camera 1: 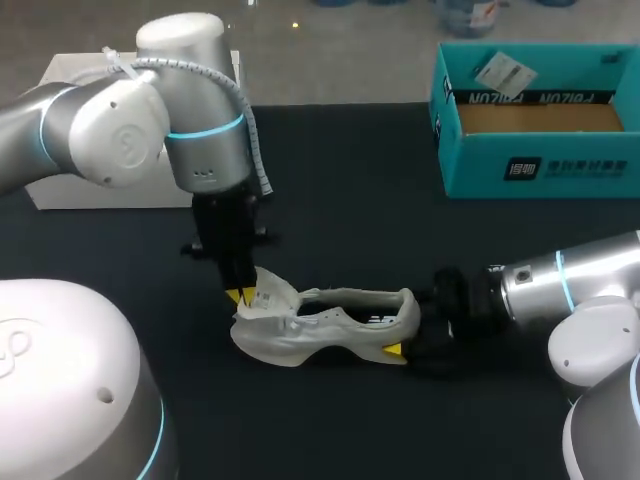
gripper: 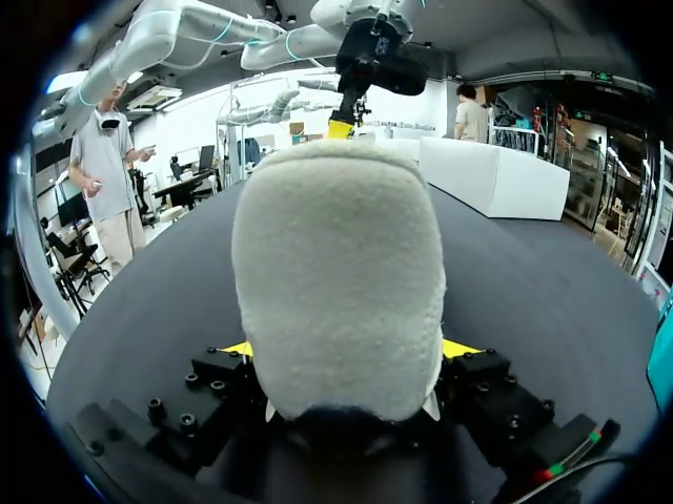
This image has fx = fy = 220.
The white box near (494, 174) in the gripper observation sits 32.2 centimetres from the camera.
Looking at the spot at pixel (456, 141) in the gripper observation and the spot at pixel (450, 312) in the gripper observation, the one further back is the spot at pixel (456, 141) in the gripper observation.
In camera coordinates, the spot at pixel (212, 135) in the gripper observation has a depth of 348.9 centimetres.
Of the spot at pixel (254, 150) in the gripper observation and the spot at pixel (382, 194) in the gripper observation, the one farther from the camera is the spot at pixel (254, 150) in the gripper observation.
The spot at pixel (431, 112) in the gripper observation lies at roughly 368.8 centimetres from the camera.
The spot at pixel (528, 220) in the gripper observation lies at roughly 36.5 centimetres from the camera.
